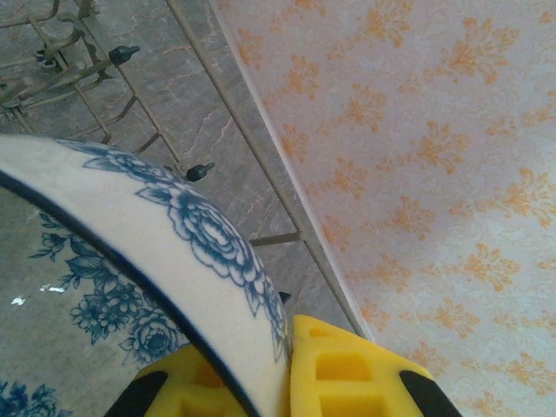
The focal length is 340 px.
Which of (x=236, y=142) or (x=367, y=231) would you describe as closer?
(x=236, y=142)

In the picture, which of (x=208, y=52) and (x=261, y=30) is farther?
(x=261, y=30)

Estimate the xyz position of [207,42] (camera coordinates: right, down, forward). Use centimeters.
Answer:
(-8.5, -18.6, 38.5)

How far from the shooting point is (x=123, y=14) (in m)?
0.327

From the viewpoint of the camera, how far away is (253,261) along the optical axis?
0.072 metres

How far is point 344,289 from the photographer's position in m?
0.514

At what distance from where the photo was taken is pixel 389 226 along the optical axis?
43.4cm

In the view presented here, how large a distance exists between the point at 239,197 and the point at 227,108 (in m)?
0.104

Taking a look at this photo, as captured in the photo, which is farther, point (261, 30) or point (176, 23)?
point (261, 30)

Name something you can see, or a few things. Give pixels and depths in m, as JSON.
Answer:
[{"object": "blue-flowered bowl", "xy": [174, 226], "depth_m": 0.058}, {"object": "orange-printed wallpaper", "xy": [434, 175], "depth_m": 0.367}]

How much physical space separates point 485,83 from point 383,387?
32.6 cm

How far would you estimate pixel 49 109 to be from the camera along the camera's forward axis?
0.272 m

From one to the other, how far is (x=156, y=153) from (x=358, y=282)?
1.126 ft

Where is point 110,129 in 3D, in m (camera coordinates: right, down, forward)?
(-0.152, -0.067, 0.300)

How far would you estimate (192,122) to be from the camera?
352 mm

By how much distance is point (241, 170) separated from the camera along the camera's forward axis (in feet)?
1.250

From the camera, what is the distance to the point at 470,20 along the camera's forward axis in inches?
11.40

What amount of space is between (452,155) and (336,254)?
22.8cm
